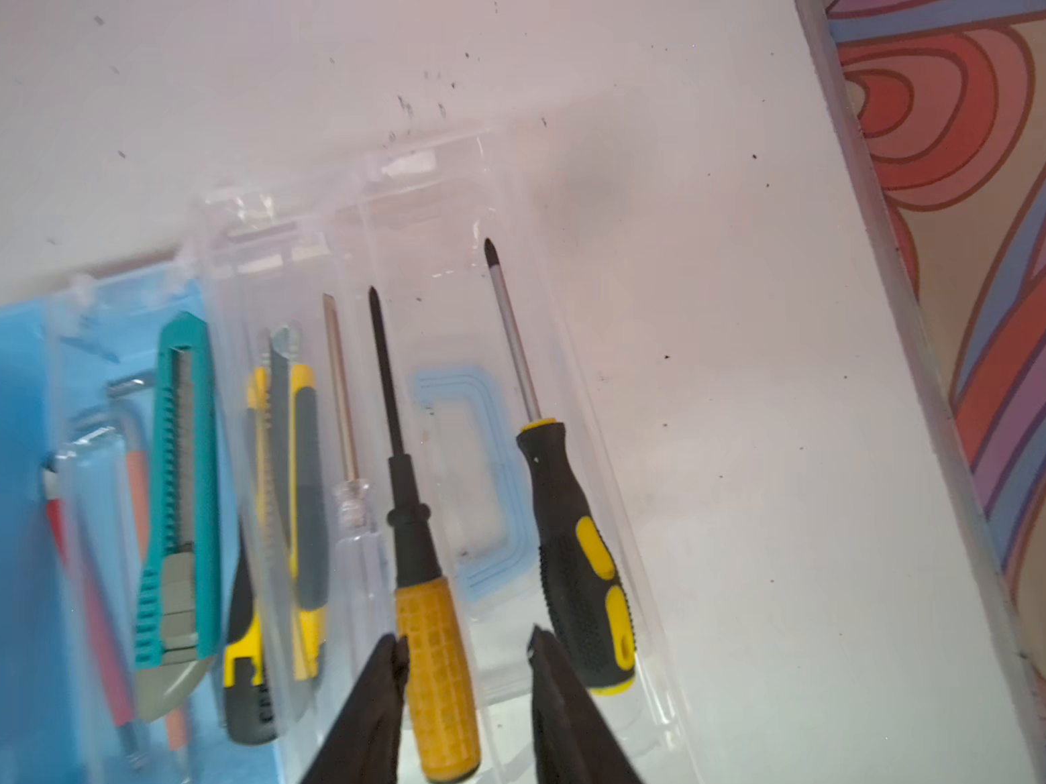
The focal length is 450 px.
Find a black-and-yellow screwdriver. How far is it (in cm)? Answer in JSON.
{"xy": [585, 596], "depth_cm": 14.9}
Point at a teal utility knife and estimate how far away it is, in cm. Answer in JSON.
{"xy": [178, 616], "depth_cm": 18.4}
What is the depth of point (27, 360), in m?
0.261
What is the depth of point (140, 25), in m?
0.349
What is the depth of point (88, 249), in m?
0.315
